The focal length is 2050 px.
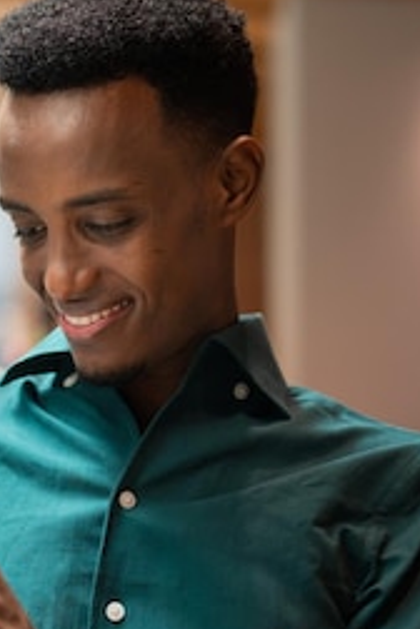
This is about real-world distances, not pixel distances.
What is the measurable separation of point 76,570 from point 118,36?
1.41ft

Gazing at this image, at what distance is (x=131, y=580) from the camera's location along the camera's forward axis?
161 centimetres

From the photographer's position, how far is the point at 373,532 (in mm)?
1635

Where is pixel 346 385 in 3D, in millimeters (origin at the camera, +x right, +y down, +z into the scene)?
(728, 380, 11075)

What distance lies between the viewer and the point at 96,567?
1.62 m

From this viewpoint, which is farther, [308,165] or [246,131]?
[308,165]

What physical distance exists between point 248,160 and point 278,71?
10376 millimetres

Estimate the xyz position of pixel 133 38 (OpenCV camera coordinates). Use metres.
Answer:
(-0.06, -0.22, 1.66)

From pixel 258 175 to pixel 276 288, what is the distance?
1022 centimetres

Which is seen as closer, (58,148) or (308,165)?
(58,148)

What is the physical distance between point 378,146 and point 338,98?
338 mm

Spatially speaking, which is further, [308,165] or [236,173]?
[308,165]

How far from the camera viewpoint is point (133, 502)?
163cm

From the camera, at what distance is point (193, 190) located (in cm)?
169

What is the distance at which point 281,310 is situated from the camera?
1162 cm

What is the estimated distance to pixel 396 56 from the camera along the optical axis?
11.3 meters

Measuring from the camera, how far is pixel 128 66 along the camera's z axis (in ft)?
5.41

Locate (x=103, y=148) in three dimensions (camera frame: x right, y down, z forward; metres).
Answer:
(-0.08, -0.13, 1.62)

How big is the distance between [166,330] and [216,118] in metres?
0.19

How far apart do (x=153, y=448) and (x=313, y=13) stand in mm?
9719

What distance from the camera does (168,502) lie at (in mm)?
1638
